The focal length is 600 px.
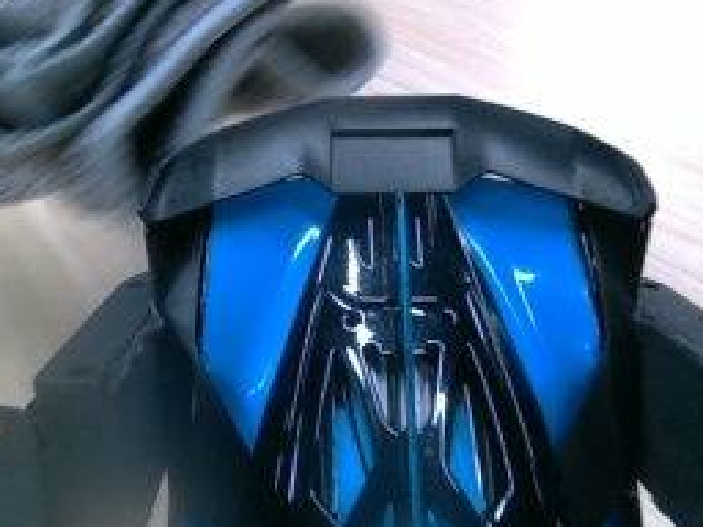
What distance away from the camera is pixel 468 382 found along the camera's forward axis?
0.239 ft

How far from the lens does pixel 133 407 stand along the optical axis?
0.07 meters

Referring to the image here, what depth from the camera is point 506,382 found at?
0.07 metres

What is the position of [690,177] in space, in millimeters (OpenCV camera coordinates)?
(138, -35, 247)

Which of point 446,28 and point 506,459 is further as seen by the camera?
point 446,28

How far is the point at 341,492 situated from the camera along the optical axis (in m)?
0.07

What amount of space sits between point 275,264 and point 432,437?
2.9 centimetres

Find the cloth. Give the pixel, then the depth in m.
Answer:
[108,64], 0.149 m

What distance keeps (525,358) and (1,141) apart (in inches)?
5.81

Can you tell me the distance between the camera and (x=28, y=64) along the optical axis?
0.15 metres

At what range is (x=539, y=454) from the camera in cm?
7.0

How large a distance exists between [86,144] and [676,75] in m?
0.27

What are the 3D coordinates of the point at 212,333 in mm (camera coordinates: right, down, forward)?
(-17, 9, 74)

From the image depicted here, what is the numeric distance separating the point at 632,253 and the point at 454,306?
0.02 meters

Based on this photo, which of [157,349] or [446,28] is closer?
[157,349]

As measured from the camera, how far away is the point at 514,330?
7.4 cm

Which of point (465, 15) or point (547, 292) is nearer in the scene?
point (547, 292)

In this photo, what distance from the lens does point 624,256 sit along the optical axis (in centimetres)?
7.7
